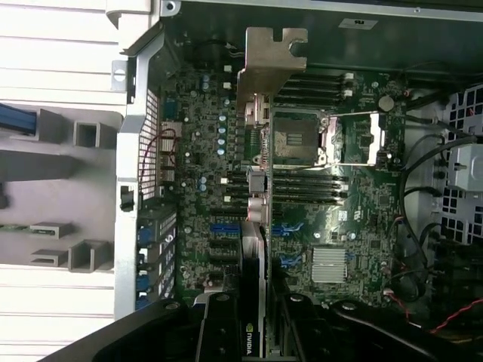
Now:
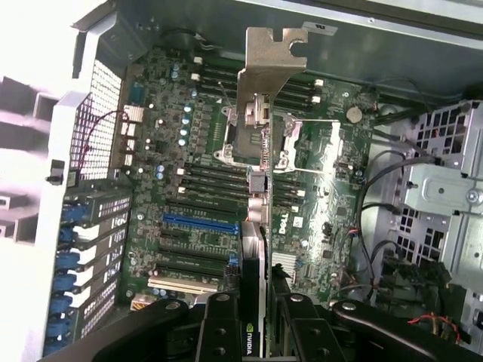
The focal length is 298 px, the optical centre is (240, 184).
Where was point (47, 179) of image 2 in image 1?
[120, 206]
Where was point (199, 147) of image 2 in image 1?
[238, 154]
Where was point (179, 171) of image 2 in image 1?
[222, 180]
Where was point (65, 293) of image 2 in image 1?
hidden
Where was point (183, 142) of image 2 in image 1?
[221, 152]
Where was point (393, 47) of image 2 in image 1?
[434, 33]
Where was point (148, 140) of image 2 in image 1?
[187, 154]
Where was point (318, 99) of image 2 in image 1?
[350, 92]
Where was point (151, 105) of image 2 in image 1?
[186, 119]
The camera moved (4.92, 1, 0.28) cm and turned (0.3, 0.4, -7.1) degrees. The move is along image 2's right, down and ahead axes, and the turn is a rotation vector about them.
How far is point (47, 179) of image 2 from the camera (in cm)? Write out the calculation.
Match in image 1: (120, 206)
Lens distortion: small
With the camera's turn undone = (120, 206) rotated by (-0.3, -0.4, 7.1) degrees = (116, 192)
Disparity in x = 116 - 47 = 69 px
Pixels from centre = 116 - 240 = -124 px
Depth = (focal length * move right - pixels from centre * move ahead) / disparity = (298 * 4.92 - (-124) * 0.28) / 69 = (1466.16 - (-34.72)) / 69 = 1500.88 / 69 = 21.8 cm
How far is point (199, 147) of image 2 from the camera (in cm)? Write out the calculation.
Match in image 1: (238, 154)
Lens distortion: small
With the camera's turn undone = (238, 154) rotated by (-0.3, -0.4, 7.1) degrees = (240, 155)
Disparity in x = 240 - 199 = 41 px
Pixels from centre = 240 - 240 = 0 px
Depth = (focal length * move right - pixels from centre * move ahead) / disparity = (298 * 4.92 - 0 * 0.28) / 41 = (1466.16 - 0) / 41 = 1466.16 / 41 = 35.8 cm
